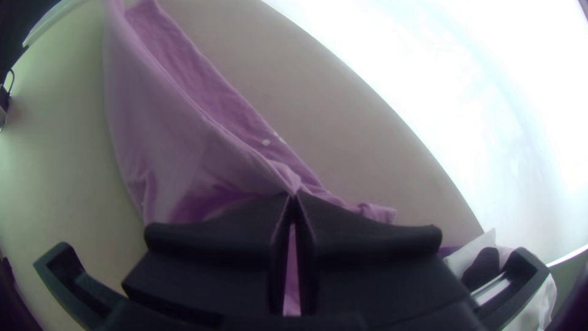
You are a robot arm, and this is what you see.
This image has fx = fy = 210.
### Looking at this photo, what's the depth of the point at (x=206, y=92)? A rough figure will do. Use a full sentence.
The z-distance from the camera to the point at (x=206, y=92) is 224 millimeters.

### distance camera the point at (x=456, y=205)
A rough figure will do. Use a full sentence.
The distance from the camera to the point at (x=456, y=205) comes out to 252 millimeters.

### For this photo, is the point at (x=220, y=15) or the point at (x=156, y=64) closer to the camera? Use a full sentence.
In this photo, of the point at (x=220, y=15) and the point at (x=156, y=64), the one closer to the camera is the point at (x=156, y=64).

